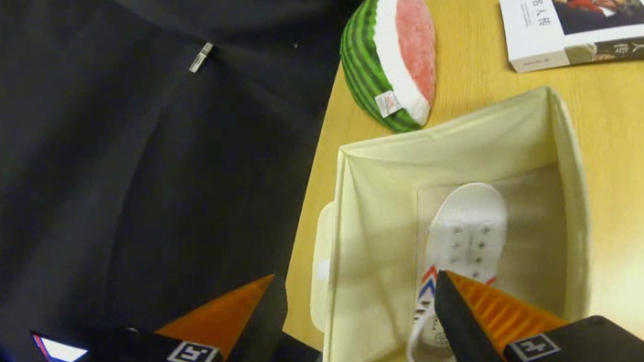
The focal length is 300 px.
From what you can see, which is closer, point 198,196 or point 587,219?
point 587,219

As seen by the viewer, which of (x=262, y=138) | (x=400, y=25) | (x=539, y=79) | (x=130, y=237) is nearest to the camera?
(x=539, y=79)

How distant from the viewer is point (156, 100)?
752mm

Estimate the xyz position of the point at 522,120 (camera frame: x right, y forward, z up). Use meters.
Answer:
(0.161, 0.198, 0.055)

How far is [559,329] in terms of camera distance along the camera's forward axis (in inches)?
2.47

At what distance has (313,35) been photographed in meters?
0.811

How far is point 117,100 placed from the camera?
2.209ft

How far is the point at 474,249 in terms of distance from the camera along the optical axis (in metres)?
0.315

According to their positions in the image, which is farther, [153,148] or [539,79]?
[153,148]

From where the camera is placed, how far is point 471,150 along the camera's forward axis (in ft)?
0.844

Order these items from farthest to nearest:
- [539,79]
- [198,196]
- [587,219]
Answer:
[198,196]
[539,79]
[587,219]

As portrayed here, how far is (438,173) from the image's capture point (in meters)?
0.324

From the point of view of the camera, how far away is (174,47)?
2.492ft

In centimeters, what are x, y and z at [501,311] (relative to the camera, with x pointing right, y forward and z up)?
(6.8, 9.2, -6.1)

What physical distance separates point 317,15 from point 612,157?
0.797 m

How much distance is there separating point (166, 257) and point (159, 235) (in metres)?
0.076

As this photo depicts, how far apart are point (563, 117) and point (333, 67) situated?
0.895 meters

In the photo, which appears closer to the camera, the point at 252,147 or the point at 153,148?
the point at 153,148

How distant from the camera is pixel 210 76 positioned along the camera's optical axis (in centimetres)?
84.3

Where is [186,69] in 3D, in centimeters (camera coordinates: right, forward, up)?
(-42.7, 79.4, 37.5)

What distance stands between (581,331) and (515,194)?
28.1 cm

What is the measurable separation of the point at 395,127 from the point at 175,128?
0.659 metres

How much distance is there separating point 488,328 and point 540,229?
253mm
